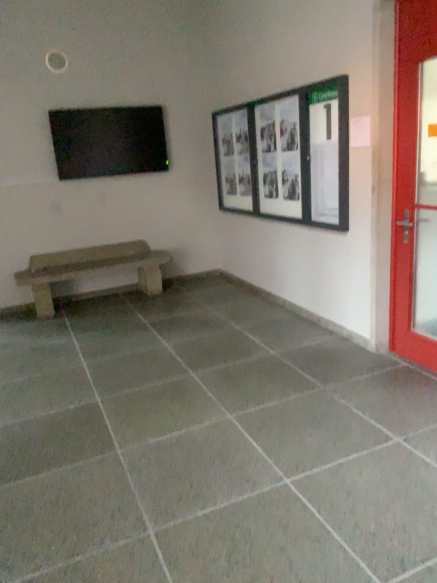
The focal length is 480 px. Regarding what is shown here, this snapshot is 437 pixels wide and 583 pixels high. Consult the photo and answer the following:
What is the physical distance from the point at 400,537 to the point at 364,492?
0.93ft

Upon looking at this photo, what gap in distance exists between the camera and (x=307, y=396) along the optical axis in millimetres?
3133

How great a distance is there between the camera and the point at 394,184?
3.29 meters

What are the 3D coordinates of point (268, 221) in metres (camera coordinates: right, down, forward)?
(0.51, -0.65, 4.88)

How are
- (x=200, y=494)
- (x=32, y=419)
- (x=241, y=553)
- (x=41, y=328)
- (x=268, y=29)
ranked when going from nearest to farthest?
1. (x=241, y=553)
2. (x=200, y=494)
3. (x=32, y=419)
4. (x=268, y=29)
5. (x=41, y=328)

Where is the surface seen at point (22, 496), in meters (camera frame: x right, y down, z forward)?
(-0.97, 1.05, 2.41)

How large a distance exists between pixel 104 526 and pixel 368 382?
191 cm

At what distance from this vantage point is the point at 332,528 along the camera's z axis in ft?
6.71

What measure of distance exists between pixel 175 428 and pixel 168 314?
214 cm

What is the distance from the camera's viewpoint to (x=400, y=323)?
11.5ft

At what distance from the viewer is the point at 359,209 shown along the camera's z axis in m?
3.59

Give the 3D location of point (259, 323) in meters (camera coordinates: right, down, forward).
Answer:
(0.39, 0.35, 4.47)

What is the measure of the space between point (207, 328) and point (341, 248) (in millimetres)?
1419

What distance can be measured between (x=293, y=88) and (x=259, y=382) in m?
2.46

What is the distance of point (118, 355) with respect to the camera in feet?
13.3

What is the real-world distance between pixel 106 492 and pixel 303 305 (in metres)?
2.71

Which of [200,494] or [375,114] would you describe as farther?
[375,114]

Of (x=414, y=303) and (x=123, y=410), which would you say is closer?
(x=123, y=410)

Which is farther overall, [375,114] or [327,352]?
[327,352]

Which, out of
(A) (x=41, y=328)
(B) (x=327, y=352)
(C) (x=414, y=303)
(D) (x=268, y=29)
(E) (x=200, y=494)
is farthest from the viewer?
(A) (x=41, y=328)

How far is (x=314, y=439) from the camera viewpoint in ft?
8.75

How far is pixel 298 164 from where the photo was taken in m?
4.25

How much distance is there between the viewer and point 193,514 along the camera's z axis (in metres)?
2.19
